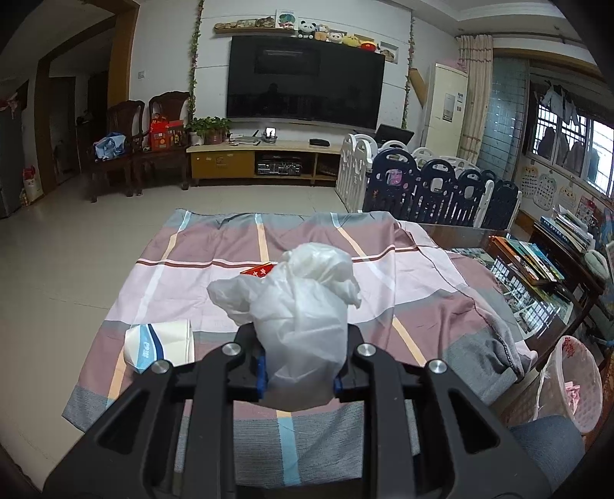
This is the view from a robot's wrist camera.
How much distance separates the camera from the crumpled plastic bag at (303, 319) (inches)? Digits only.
3.2

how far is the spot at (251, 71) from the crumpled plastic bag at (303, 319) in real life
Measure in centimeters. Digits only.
262.4

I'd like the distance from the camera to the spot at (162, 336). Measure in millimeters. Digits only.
232

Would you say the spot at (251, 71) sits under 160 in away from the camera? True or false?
True

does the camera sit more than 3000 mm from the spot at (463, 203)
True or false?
False

